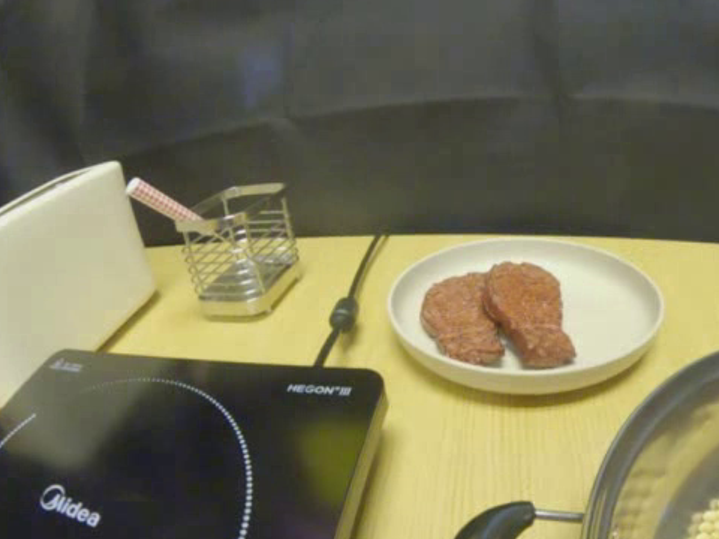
The scene depth at pixel <376, 358> is 36.5 cm.
Measured from the camera, pixel <420, 57> is 51.3 cm away.
The distance between the lens and pixel <291, 443> is 20.8 cm.
Measured from the camera, pixel <542, 119> is 50.3 cm away.
